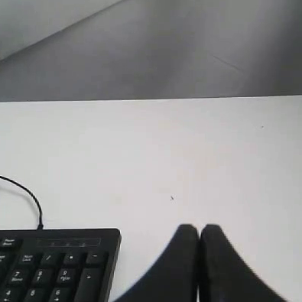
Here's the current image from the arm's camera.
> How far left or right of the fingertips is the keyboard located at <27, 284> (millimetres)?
I'd say 133 millimetres to the left.
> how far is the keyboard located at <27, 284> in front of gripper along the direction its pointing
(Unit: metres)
About 0.153 metres, forward only.
